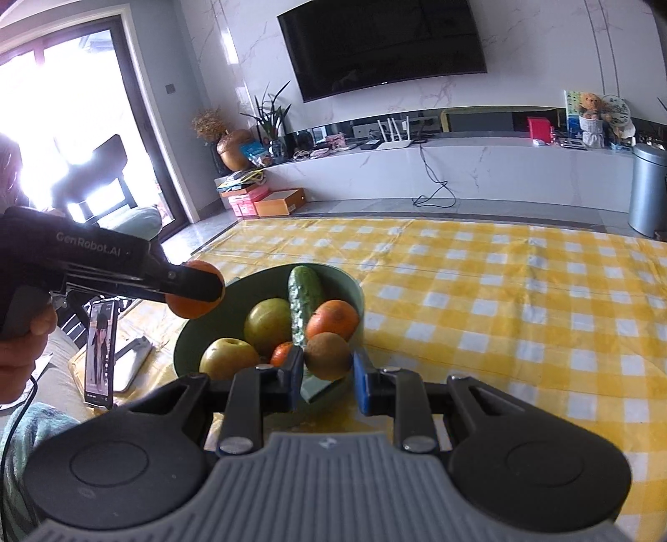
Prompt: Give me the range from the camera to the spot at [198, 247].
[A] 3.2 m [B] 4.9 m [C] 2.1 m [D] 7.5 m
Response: [C]

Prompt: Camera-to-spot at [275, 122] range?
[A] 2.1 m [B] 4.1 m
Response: [A]

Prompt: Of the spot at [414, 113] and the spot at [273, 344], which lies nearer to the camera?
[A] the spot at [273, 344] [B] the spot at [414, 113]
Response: [A]

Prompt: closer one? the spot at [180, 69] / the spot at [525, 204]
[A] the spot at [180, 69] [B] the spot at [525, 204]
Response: [B]

